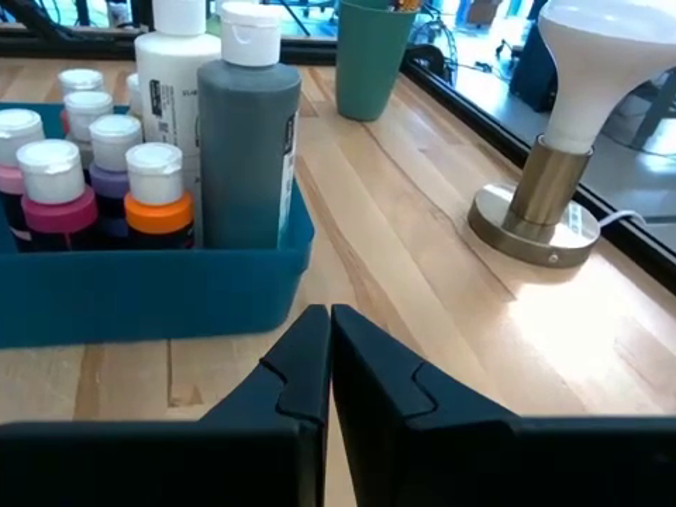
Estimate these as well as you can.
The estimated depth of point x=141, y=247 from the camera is 8.7 inches.
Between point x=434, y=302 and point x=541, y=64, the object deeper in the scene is point x=541, y=64.
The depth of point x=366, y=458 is 3.1 inches.
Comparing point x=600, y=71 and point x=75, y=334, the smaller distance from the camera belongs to point x=75, y=334.
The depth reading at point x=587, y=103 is 12.4 inches.
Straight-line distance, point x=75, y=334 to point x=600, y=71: 13.4 inches.
